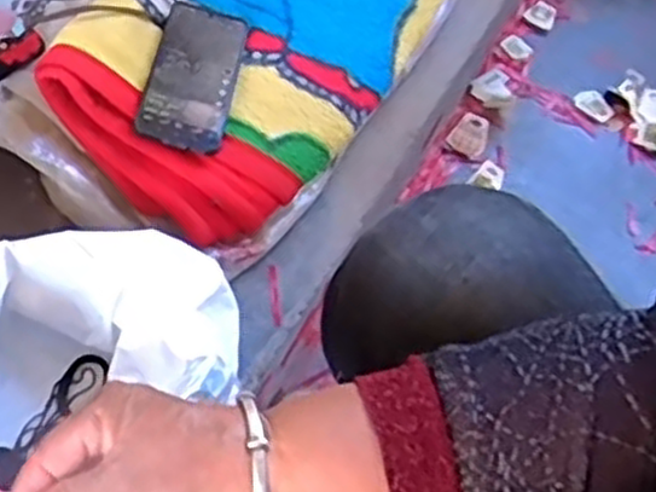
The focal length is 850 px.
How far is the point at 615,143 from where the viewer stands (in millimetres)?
1229

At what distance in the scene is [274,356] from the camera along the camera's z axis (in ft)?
2.447

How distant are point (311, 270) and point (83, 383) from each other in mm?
230

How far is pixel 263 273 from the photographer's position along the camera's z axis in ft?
2.569

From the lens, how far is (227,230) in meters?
0.746

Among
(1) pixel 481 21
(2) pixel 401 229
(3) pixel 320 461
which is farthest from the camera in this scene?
(1) pixel 481 21

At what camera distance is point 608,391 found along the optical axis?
1.286 ft

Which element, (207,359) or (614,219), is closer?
(207,359)

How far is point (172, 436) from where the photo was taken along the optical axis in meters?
0.375

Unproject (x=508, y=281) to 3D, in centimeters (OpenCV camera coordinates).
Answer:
(8.9, 1.6, 46.7)

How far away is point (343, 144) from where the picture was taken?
31.55 inches

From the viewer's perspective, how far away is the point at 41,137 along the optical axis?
2.332 ft

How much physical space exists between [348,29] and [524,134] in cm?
42.5

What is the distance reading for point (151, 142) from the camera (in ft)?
2.366

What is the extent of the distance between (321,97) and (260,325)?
220mm

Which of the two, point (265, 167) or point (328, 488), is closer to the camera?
point (328, 488)

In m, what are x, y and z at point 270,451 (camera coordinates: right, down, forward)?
(-0.027, 0.087, 0.383)

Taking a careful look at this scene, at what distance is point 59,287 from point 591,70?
2.992 ft

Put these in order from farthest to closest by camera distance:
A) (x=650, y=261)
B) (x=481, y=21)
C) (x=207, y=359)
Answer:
(x=650, y=261)
(x=481, y=21)
(x=207, y=359)

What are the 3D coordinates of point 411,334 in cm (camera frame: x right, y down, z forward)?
(4.1, 4.5, 47.9)

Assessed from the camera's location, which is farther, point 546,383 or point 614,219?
point 614,219

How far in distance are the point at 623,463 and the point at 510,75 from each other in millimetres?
923

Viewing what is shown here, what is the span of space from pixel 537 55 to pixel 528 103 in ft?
0.364
